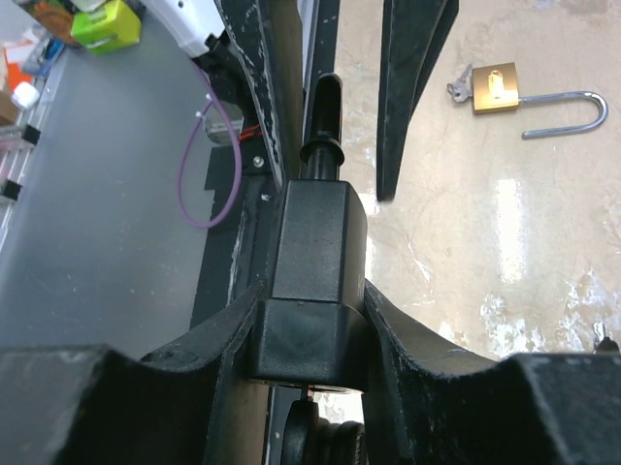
<question>How far does the camera sit from the point at <399, 137>? In cm, please. Digits only.</question>
<answer>10.9</answer>
<question>Determine whether the point at <550, 128> or the point at <192, 129> is closer to the camera.</question>
<answer>point at <550, 128></answer>
<question>What depth would a depth sensor at the camera report for the point at <468, 342>? In cm, please. Digits only.</question>
<answer>36.0</answer>
<question>What's the distance to the point at <129, 135> from the camera position? In cm, please. Digits only.</question>
<answer>60.2</answer>
<question>What's the depth of the point at <264, 96> in this frame? In cm, please. Digits only.</question>
<answer>10.8</answer>
